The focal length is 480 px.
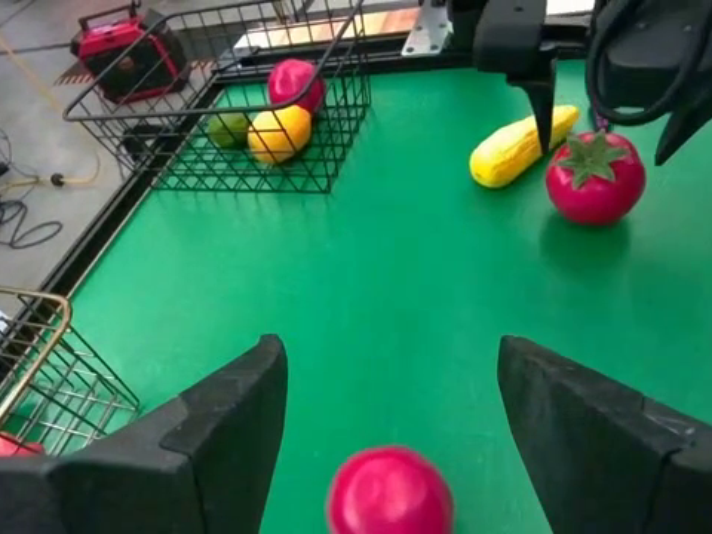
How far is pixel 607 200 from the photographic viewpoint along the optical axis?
1.110 ft

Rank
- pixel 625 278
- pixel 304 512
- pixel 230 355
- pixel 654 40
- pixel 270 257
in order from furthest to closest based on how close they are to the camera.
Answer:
pixel 270 257, pixel 230 355, pixel 625 278, pixel 304 512, pixel 654 40

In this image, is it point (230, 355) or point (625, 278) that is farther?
point (230, 355)

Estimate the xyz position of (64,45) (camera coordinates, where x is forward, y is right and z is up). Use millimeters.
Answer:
(3465, -2131, 1620)

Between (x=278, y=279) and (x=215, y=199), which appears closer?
(x=278, y=279)

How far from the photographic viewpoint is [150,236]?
515mm

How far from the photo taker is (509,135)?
16.55 inches

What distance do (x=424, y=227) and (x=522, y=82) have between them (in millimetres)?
150

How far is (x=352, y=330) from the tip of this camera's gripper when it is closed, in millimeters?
265

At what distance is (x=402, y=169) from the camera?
1.568 feet

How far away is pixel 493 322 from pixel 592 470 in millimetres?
282

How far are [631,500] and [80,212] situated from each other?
8.171 feet

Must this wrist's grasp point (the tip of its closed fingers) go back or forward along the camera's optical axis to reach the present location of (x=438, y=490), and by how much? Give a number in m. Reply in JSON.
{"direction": "forward", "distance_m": 0.134}

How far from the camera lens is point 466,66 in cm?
57.2

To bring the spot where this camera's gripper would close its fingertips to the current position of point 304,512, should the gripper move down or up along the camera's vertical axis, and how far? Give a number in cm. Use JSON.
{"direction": "down", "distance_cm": 13.2}

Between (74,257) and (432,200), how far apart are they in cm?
37.8

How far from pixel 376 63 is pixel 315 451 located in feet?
1.562

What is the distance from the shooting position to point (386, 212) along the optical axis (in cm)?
44.5

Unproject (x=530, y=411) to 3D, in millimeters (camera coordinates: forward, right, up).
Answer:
(89, 32, -27)

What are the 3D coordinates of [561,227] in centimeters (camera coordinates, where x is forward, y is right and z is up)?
(38.4, 16.3, 3.1)

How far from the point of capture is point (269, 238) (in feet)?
1.525

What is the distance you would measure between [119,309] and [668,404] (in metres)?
0.446

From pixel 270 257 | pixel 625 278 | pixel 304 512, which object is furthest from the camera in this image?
pixel 270 257

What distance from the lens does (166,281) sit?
18.23 inches

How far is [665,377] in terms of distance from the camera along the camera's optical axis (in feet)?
0.956

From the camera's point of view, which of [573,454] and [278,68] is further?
[278,68]

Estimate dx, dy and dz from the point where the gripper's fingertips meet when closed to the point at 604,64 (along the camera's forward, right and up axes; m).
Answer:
(0.123, 0.111, 0.118)
